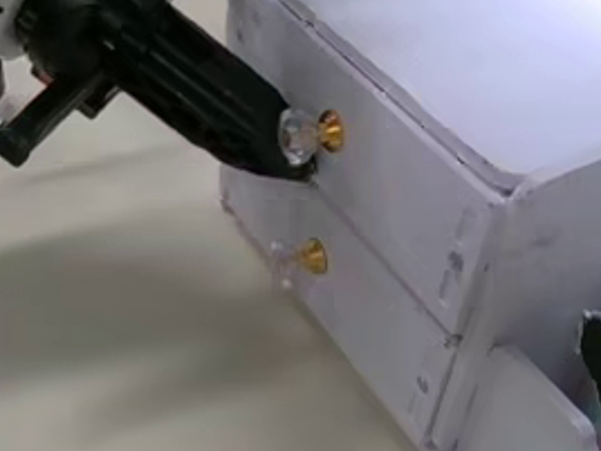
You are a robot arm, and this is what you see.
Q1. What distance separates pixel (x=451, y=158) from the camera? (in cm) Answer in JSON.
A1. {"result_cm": 25}

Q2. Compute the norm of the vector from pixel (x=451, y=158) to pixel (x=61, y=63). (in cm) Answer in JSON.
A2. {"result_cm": 12}

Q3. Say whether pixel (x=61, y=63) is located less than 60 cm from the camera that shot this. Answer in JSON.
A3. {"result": true}

